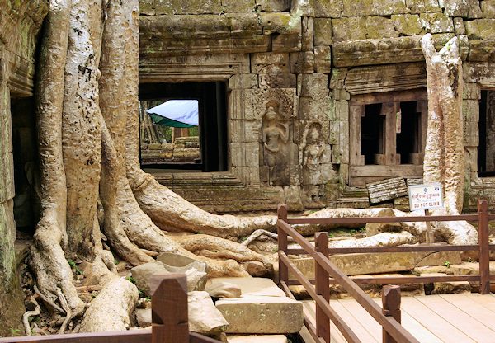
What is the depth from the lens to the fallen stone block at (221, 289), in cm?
495.5
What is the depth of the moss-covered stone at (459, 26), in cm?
864.8
